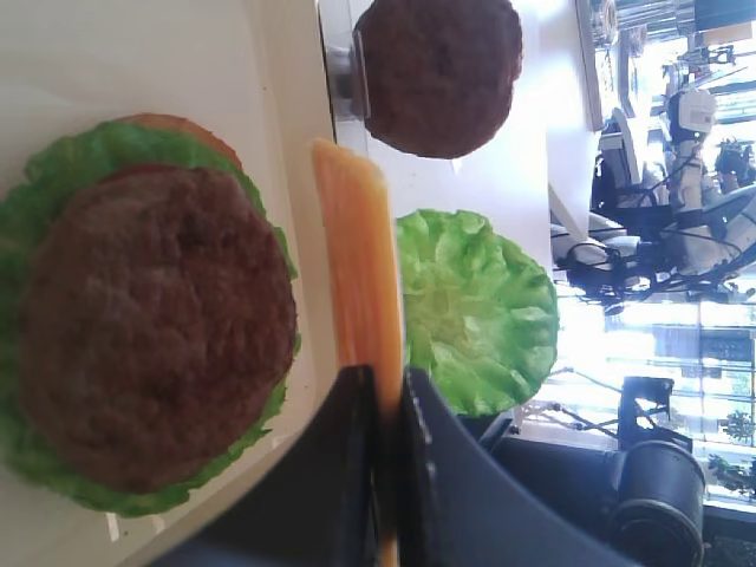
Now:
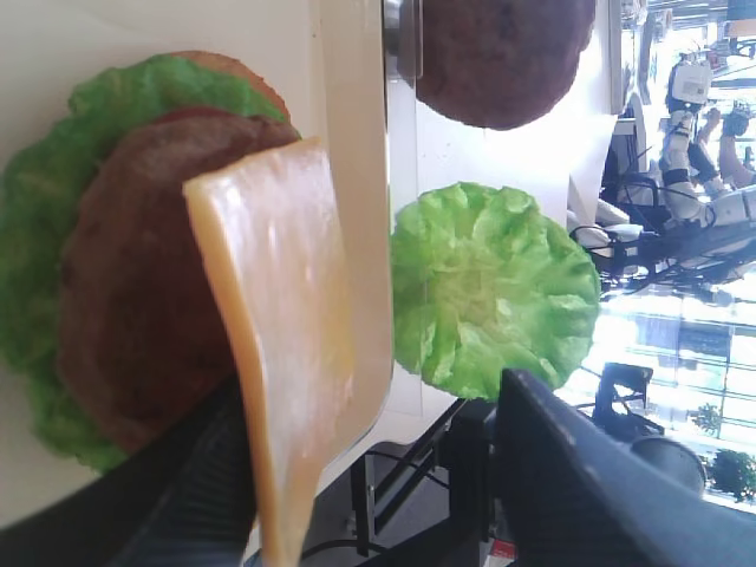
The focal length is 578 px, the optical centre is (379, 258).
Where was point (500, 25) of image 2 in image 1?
[437, 63]
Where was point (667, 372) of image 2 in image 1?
[692, 382]
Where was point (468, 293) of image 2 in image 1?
[437, 313]
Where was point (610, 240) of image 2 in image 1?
[608, 254]
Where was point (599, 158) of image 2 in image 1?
[586, 174]
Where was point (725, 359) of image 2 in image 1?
[750, 364]
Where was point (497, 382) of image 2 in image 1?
[474, 397]
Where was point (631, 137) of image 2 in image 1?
[621, 151]
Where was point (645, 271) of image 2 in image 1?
[647, 281]
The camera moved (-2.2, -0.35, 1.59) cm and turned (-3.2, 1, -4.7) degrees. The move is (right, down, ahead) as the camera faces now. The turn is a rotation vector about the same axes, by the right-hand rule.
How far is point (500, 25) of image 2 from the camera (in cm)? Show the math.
Same point in image 1: (437, 63)
Lens distortion: small
Corrected for the turn = (437, 63) rotated by (3.2, -1, 4.7) degrees = (445, 32)
Parallax in x = 445 - 500 = -55 px
Pixels from centre = 445 - 379 = 66 px
Depth = (focal length * move right - pixels from centre * move ahead) / parallax = (578 * (-2.2) - 66 * 1.59) / (-55) = (-1271.6 - 104.94) / (-55) = -1376.54 / (-55) = 25.0 cm
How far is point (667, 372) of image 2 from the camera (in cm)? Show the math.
Same point in image 1: (692, 382)
Lens distortion: small
Corrected for the turn = (692, 382) rotated by (3.2, -1, 4.7) degrees = (666, 372)
Parallax in x = 666 - 667 = -1 px, too small to triangulate
Depth: about 407.9 cm
